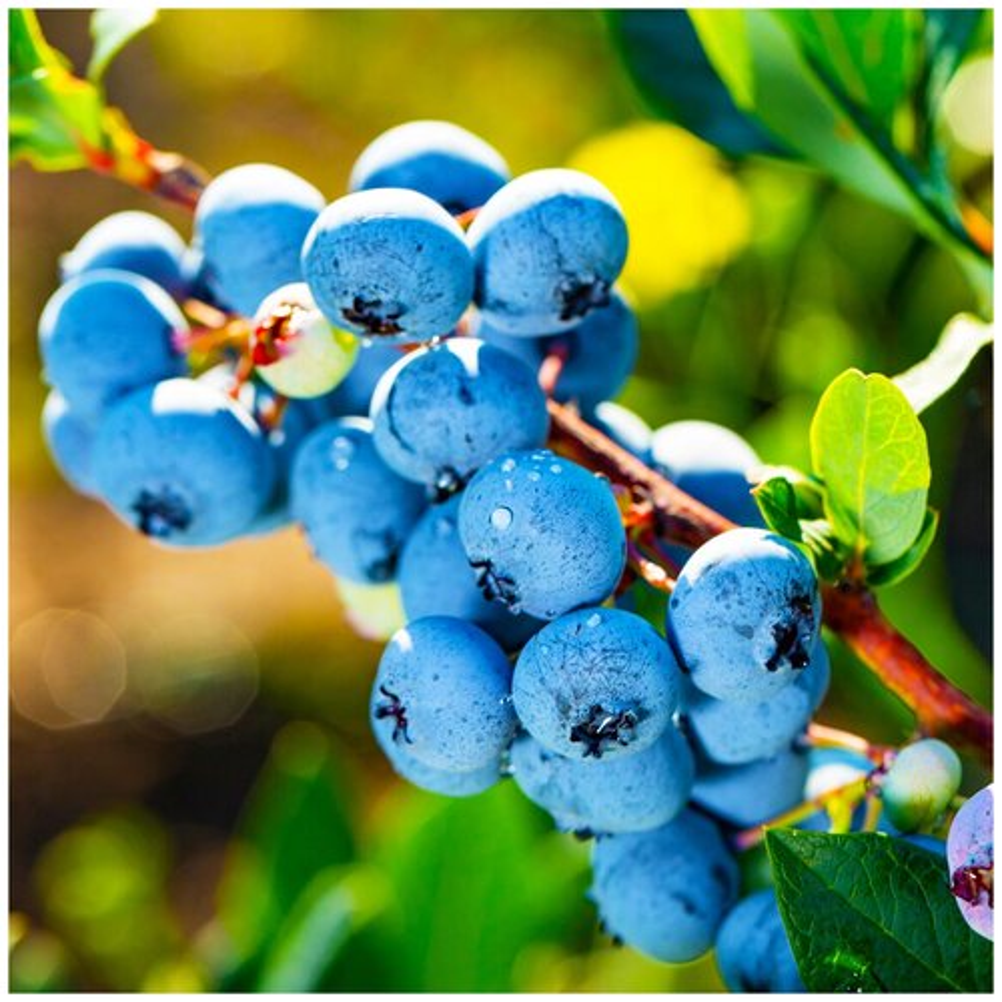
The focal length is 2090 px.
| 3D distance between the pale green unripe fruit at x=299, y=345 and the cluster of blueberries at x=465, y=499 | 2.1 cm |
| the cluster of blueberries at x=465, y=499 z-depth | 16.9 cm |
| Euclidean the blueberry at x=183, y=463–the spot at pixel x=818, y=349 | 10.7 cm |
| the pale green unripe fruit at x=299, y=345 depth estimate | 17.7 cm |
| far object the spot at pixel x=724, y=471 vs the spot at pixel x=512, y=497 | the spot at pixel x=724, y=471 |
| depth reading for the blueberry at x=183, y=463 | 19.0 cm |
